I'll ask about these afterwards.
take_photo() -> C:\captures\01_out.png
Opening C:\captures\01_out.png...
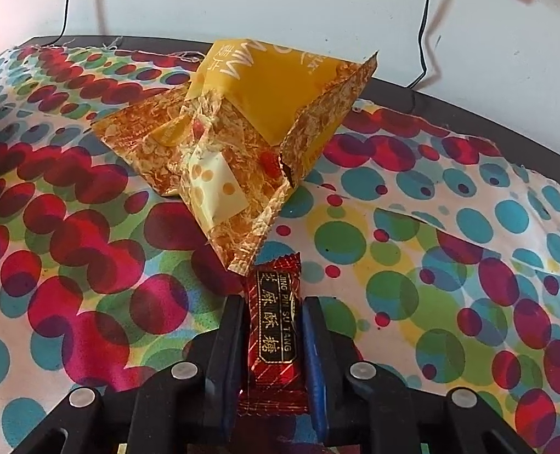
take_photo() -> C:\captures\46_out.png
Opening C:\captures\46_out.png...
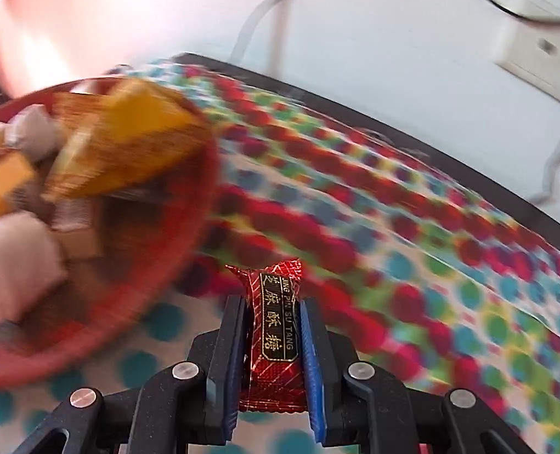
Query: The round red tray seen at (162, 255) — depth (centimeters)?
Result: 21.8
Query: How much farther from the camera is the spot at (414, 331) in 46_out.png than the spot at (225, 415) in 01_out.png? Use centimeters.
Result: 12.9
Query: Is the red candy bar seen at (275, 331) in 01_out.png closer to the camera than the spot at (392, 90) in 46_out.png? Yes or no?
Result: yes
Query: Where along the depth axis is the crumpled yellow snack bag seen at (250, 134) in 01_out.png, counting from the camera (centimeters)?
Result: 13.1
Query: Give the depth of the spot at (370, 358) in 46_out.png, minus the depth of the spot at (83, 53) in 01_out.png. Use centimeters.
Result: -9.9
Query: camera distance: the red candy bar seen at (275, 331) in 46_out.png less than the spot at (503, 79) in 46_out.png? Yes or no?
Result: yes
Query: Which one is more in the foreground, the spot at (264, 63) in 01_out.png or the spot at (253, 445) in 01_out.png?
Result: spot at (253, 445) in 01_out.png
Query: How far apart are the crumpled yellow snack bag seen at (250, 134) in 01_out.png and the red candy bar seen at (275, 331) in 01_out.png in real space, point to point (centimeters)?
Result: 7.6
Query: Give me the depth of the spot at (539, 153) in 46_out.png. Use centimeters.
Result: 27.5
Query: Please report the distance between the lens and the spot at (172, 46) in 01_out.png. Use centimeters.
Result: 29.3
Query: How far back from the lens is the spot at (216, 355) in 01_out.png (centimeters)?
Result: 8.5
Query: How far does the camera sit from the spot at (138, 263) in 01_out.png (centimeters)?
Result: 13.9
